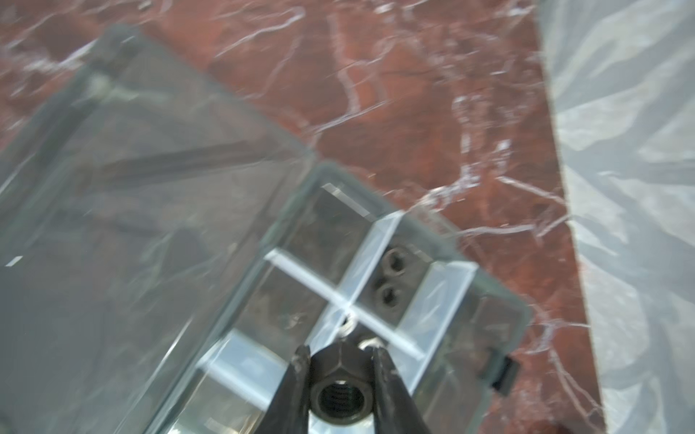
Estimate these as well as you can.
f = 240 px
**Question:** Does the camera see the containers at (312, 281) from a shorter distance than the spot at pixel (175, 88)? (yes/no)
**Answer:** yes

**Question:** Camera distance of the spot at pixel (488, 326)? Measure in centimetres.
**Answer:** approx. 23.8 cm

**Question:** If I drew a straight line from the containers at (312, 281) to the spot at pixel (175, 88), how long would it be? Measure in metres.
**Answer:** approx. 0.199 m

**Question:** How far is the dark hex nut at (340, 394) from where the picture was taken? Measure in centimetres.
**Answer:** approx. 7.3 cm

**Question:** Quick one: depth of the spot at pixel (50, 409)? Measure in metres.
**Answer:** approx. 0.186 m

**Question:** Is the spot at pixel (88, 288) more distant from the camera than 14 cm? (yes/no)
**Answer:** yes

